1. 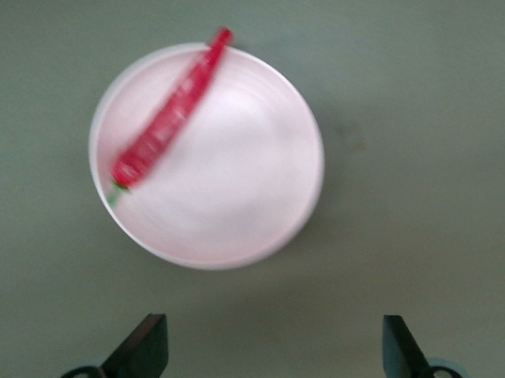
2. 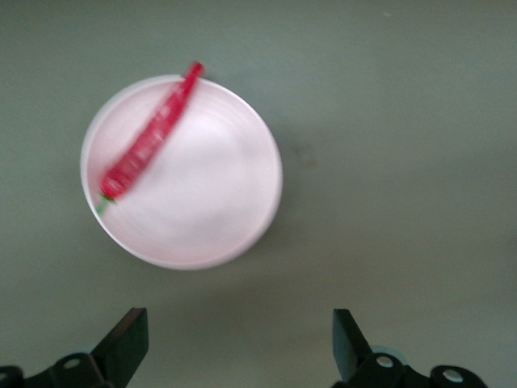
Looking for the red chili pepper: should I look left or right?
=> left
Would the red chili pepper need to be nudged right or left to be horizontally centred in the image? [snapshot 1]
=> right
